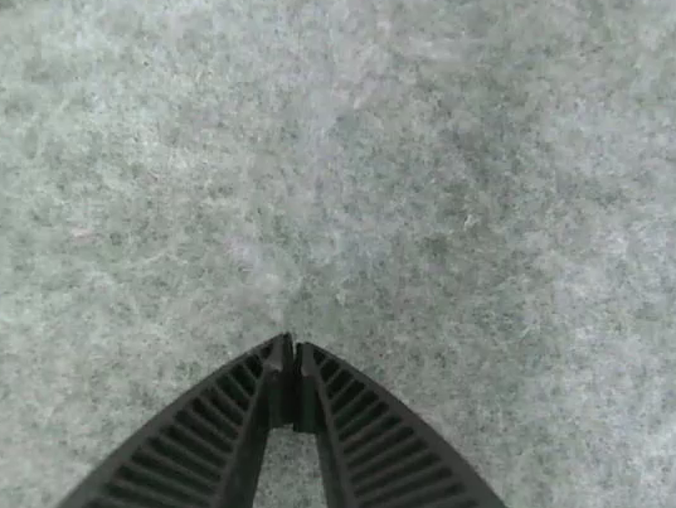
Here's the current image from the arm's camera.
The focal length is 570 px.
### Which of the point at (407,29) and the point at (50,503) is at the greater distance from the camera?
the point at (407,29)

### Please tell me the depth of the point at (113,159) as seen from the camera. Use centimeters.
around 13.3 centimeters

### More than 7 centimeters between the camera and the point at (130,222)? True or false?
true

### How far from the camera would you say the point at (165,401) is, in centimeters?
around 12.7 centimeters

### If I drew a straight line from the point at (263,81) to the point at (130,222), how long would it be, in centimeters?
around 4.6 centimeters

